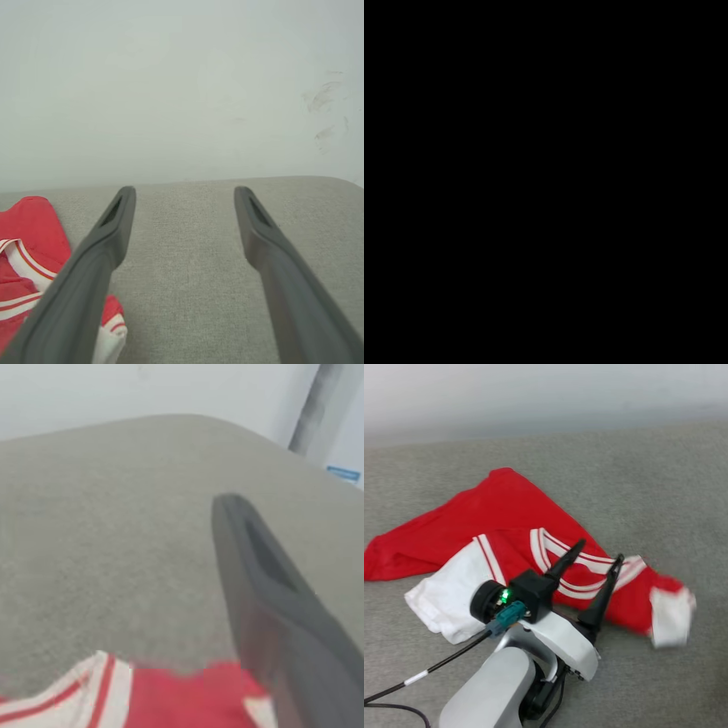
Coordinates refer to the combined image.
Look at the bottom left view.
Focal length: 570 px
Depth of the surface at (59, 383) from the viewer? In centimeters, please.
The camera is 68.0 centimeters from the surface at (59, 383).
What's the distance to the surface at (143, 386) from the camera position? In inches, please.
Roughly 31.1 inches from the viewpoint.
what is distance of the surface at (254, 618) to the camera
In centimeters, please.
Maybe 8.5 centimeters.
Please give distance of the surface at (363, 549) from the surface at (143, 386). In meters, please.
Estimated: 0.458 meters.
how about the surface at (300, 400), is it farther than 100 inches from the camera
nope
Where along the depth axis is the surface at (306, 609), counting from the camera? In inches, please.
Its depth is about 3.2 inches.
